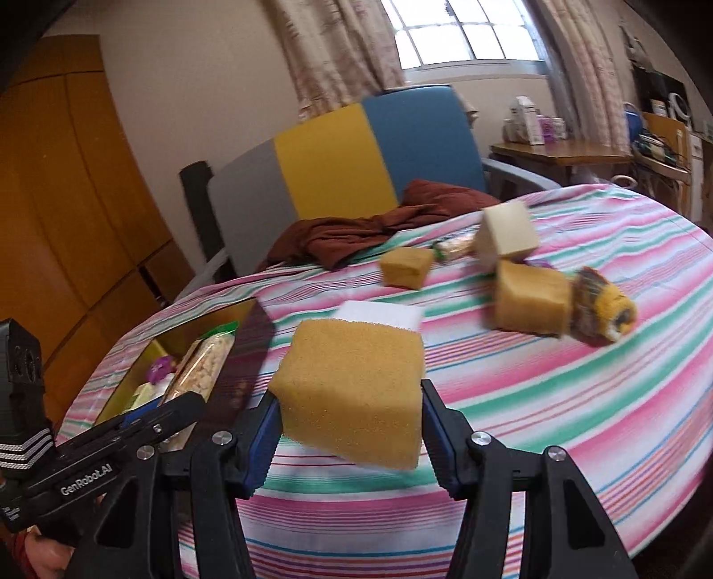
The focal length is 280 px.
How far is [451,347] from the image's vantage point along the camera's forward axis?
239mm

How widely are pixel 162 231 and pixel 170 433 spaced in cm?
161.2

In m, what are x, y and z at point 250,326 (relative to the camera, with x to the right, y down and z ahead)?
(-0.116, 0.019, 0.304)

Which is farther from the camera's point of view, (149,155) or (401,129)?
(149,155)

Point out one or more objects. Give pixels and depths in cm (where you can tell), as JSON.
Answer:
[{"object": "window", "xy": [464, 40]}, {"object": "wooden desk", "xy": [562, 153]}, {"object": "chair", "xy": [339, 151], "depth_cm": 89.1}, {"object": "maroon cloth", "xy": [369, 227], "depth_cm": 49.6}, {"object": "striped tablecloth", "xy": [557, 401], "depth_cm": 15.1}]

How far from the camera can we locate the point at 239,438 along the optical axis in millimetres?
77

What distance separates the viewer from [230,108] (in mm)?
982

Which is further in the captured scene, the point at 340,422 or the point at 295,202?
the point at 295,202

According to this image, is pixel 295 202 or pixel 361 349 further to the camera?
pixel 295 202

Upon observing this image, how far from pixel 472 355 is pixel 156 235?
1.637 m

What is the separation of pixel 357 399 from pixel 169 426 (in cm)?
11.6

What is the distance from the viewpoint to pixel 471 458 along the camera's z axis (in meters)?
0.068

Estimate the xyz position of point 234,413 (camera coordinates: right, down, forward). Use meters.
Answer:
(-0.112, 0.099, 0.234)

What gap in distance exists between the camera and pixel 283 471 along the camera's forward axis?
0.182m

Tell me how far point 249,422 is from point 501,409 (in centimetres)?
17.0

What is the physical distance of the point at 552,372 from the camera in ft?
0.561

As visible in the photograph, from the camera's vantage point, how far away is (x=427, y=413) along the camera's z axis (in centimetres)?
9.1

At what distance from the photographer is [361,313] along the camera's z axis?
296mm
